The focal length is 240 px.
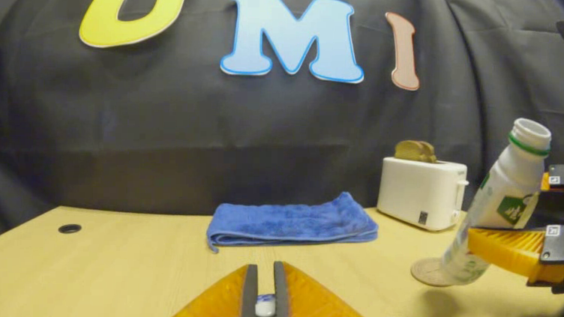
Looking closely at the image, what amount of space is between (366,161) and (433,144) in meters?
0.31

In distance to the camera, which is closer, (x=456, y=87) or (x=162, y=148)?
(x=162, y=148)

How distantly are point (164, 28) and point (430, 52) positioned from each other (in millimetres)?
911

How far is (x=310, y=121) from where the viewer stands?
1.948 feet

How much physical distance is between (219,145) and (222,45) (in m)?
0.30

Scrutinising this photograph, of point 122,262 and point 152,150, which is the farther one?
point 152,150

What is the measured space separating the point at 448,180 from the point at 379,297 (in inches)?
13.77

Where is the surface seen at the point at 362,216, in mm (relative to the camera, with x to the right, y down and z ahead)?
(185, 149, 509)

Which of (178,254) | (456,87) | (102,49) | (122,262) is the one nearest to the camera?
(122,262)

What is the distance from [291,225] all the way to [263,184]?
0.15 meters

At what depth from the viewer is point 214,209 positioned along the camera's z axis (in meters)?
0.57

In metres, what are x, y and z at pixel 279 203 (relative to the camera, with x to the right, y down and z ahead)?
(-0.006, 0.131, 0.604)

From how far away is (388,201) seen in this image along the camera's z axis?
611 mm

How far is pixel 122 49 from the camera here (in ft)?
1.54

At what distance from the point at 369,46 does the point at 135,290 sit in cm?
86.0

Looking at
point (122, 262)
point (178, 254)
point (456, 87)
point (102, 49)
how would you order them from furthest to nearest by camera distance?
point (456, 87)
point (102, 49)
point (178, 254)
point (122, 262)

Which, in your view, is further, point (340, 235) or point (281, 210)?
point (281, 210)

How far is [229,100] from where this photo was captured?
1.794 ft

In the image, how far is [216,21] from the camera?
53.0 cm

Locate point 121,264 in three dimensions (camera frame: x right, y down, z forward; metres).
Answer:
(-0.260, 0.199, 0.291)

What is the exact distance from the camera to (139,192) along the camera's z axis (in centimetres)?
52.8

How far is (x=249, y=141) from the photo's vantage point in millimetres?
563

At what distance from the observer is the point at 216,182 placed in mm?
563
